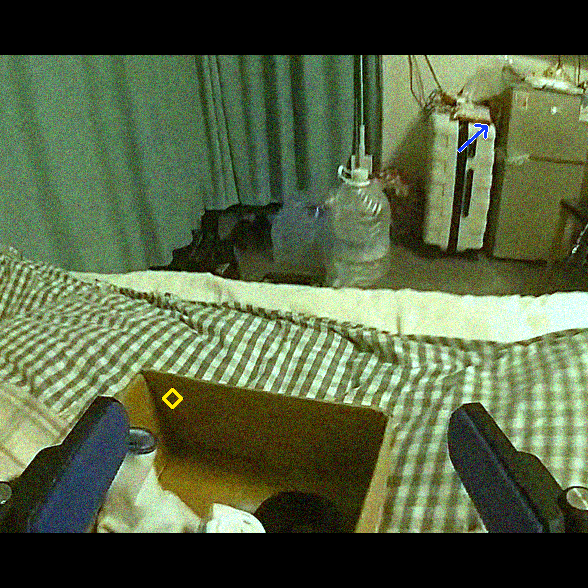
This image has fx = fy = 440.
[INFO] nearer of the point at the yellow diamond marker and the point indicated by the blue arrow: The point at the yellow diamond marker
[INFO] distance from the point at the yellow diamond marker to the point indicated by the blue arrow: 162 centimeters
